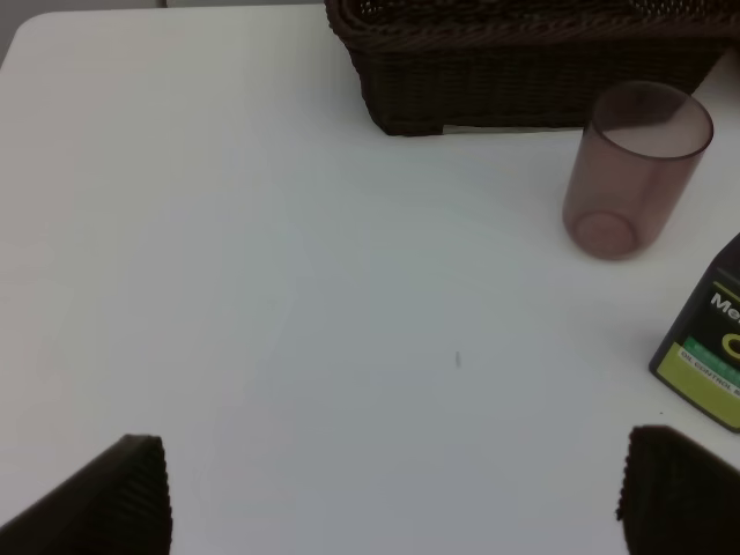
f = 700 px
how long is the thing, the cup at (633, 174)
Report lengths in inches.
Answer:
Somewhere around 4.5 inches.
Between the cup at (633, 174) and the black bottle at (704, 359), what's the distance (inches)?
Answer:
roughly 4.4 inches
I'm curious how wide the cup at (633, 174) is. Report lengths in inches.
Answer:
Around 2.6 inches, I'd say.
